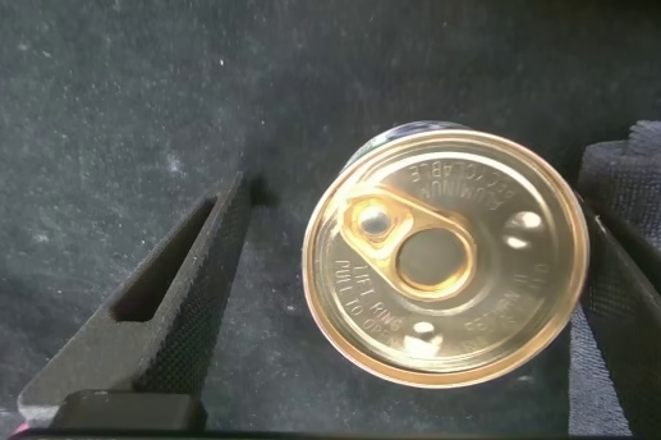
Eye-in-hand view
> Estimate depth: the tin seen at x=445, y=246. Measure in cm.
9.5 cm.
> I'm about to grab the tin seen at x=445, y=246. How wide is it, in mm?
64 mm.
